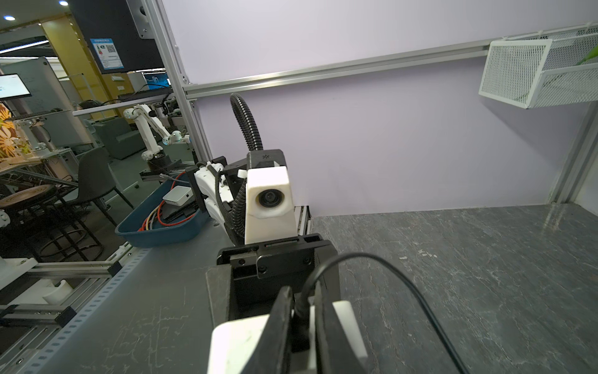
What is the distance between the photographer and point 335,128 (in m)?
0.590

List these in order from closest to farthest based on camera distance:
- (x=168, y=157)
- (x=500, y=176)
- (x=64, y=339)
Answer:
(x=64, y=339) → (x=500, y=176) → (x=168, y=157)

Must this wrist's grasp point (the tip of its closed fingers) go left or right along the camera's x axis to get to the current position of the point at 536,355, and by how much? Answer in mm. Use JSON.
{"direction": "right", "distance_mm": 343}

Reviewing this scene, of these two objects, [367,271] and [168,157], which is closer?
[367,271]

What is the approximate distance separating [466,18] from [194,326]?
2.704 feet

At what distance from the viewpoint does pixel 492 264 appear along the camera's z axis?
44.0cm

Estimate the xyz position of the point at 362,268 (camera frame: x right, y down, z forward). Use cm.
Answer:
(13.6, 18.8, 47.8)

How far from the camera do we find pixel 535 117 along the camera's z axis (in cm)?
52.5

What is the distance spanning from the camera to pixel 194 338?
15.66 inches

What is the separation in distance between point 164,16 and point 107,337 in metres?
0.677

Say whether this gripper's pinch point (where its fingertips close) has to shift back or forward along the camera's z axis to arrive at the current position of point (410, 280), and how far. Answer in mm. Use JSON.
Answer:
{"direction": "forward", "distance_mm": 323}

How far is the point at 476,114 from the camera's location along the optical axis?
0.537 metres

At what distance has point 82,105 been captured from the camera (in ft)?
2.057

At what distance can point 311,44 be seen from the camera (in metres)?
0.503

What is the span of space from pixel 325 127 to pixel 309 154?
8.8 centimetres

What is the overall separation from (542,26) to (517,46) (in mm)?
140

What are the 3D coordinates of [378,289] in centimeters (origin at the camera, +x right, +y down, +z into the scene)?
(15.6, 20.9, 42.9)

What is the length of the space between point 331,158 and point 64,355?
703 millimetres

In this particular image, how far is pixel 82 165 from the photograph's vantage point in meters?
2.043

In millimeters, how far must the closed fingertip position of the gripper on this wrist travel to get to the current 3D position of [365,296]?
388

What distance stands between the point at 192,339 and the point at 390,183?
605 mm

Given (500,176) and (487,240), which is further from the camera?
(500,176)

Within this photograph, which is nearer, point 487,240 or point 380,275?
point 380,275

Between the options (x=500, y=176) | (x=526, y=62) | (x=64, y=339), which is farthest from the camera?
(x=500, y=176)

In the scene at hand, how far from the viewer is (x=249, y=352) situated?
2.42 inches

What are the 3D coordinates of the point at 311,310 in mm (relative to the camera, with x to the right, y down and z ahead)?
(5, 59, 102)

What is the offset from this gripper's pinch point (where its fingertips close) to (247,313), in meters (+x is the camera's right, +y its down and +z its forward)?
(-0.049, 0.063, 0.096)
